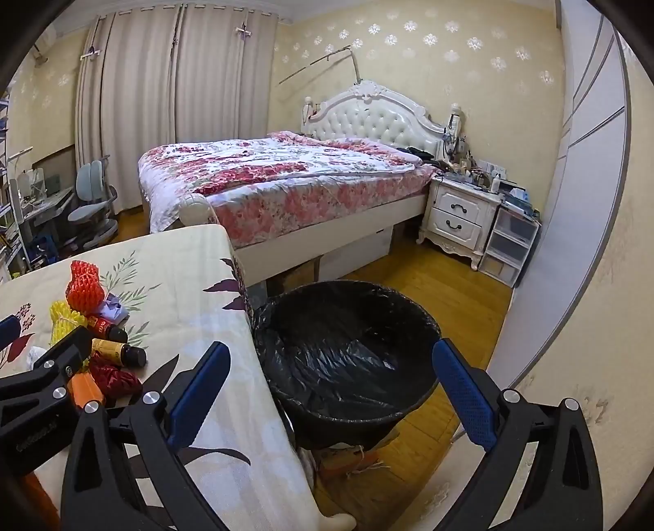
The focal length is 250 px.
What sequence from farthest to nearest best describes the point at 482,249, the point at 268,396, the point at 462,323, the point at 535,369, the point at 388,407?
the point at 482,249 → the point at 462,323 → the point at 535,369 → the point at 388,407 → the point at 268,396

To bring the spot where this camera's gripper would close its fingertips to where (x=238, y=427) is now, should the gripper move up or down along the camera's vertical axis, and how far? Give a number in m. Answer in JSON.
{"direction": "down", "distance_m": 0.085}

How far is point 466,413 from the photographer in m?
0.07

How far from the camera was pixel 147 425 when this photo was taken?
0.05 m

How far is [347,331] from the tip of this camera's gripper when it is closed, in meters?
0.33

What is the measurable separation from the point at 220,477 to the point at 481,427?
6.77 inches

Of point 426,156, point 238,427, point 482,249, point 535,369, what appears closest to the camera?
point 238,427

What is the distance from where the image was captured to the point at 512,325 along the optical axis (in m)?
0.88

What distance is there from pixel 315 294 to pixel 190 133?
292.5 cm

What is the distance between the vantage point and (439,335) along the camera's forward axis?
1.107 feet

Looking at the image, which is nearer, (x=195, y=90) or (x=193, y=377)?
(x=193, y=377)

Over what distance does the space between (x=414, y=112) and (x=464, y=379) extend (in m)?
2.38

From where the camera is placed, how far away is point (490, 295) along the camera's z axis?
1.39m

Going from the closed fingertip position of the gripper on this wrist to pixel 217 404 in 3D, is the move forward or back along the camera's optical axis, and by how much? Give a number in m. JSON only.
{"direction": "forward", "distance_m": 0.045}

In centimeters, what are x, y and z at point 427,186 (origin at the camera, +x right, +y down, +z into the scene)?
(70.7, -64.7, 165.4)

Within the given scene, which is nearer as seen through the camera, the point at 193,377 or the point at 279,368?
the point at 193,377

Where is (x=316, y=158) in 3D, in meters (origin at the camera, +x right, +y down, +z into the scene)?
(-0.069, -0.609, 1.213)

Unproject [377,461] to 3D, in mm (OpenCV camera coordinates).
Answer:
(145, 581, 612)

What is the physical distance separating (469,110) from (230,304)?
7.434ft

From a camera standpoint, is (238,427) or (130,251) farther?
(130,251)

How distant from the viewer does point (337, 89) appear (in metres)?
2.28

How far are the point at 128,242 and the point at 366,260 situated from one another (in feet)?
4.34

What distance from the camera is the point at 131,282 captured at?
0.28 m

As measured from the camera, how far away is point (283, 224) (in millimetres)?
907

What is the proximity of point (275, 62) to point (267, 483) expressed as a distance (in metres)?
3.92

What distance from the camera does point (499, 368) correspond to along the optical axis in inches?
27.13

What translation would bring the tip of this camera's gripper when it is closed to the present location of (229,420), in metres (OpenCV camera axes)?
(-0.082, 0.081, 0.036)
